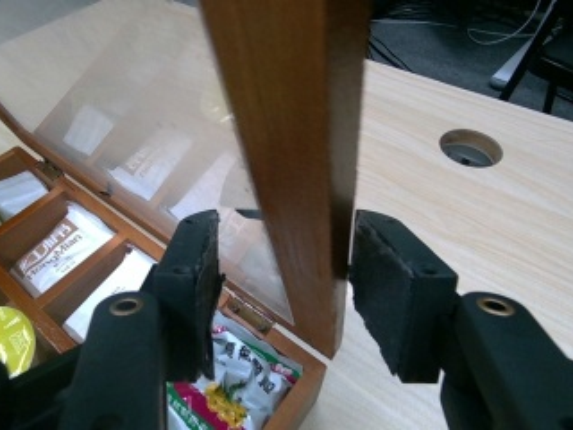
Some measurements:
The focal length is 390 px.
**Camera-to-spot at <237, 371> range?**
Depth: 0.174 m.

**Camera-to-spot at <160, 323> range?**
Depth: 0.064 m.

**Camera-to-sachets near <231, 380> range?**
Depth: 0.171 m.

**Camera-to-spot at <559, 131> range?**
Depth: 0.360 m.

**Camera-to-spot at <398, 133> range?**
Depth: 0.356 m.

